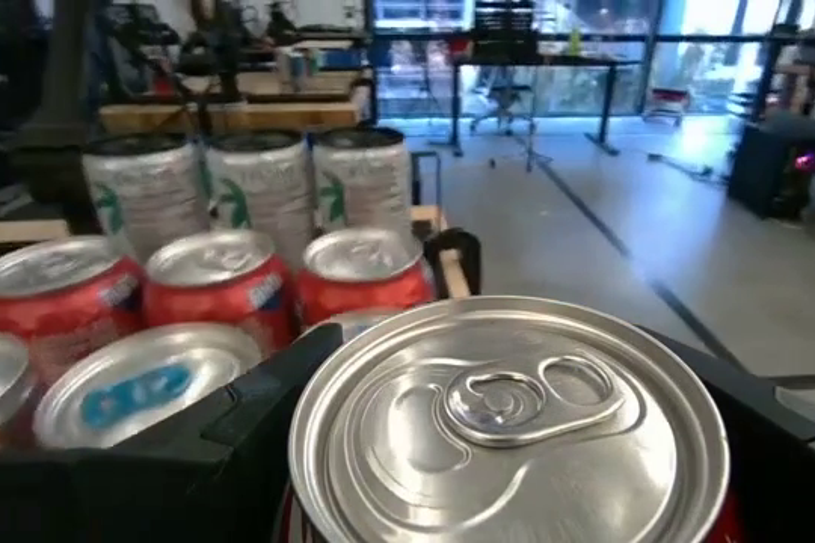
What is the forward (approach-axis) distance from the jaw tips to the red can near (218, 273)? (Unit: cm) approximately 10.8 cm
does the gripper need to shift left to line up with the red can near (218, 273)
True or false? true
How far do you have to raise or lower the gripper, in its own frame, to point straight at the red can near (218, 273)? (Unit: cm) 2.5 cm down
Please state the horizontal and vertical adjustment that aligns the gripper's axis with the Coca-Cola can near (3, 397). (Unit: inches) 5.3 in to the left / 1.0 in down
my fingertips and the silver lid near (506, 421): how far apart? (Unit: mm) approximately 41 mm
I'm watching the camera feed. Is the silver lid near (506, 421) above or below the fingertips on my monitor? below
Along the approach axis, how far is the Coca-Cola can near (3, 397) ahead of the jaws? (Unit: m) approximately 0.017 m
